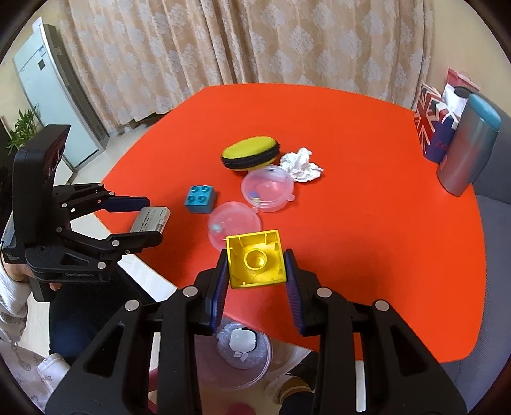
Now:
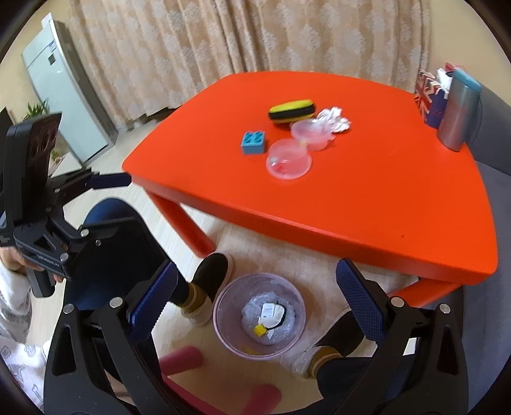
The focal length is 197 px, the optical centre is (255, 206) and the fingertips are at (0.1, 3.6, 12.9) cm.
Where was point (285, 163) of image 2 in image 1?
[229, 232]
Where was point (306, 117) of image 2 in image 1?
[265, 164]
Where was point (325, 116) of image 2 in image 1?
[288, 163]
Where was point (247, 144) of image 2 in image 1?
[190, 203]
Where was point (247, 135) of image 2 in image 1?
[193, 190]
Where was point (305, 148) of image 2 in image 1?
[256, 212]
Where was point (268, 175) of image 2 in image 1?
[210, 245]
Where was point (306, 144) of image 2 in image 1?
[257, 206]
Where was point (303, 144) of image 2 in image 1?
[254, 205]
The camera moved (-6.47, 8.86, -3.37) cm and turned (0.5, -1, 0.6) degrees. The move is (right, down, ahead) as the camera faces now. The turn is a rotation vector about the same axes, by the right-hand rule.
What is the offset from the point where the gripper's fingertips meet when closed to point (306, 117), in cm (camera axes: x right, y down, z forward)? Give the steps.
In image 1: (265, 164)
Lens distortion: too large to triangulate
Depth by eye ≈ 27.9 cm
Right of the camera ≈ 8.0 cm
Down from the camera ≈ -14.0 cm
From the fingertips = (right, down, depth) - fingertips = (8.0, -14.0, 27.9) - (0.1, 3.6, 12.9) = (7.9, -17.6, 15.0) cm
Between the fingers? no
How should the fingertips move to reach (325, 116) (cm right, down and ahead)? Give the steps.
In image 1: (288, 163)
Lens distortion: too large to triangulate
Depth by eye ≈ 27.5 cm
Right of the camera ≈ 11.1 cm
Down from the camera ≈ -14.4 cm
From the fingertips = (right, down, depth) - fingertips = (11.1, -14.4, 27.5) - (0.1, 3.6, 12.9) = (11.0, -18.0, 14.6) cm
Between the fingers? no
